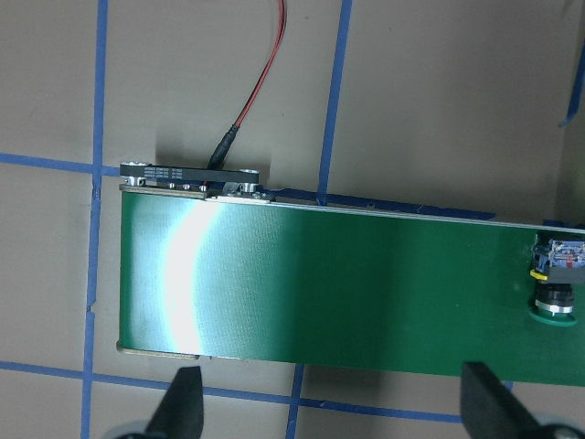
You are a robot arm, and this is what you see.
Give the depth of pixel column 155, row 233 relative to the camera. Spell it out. fifteen inches
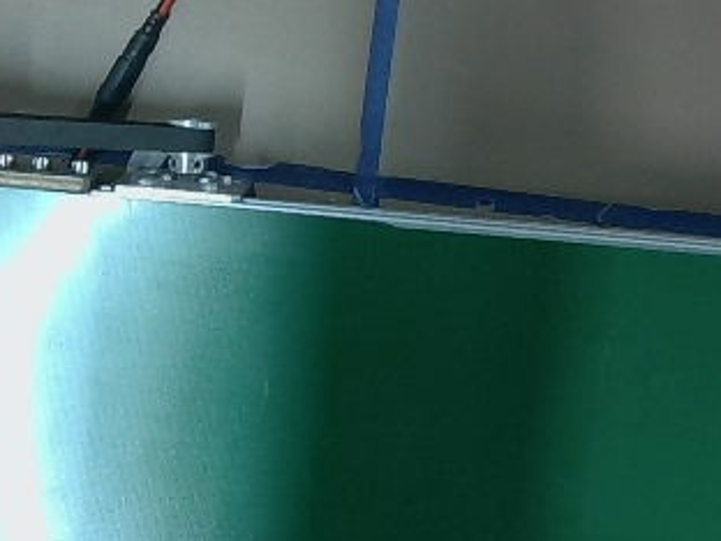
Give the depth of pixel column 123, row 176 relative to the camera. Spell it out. sixteen inches
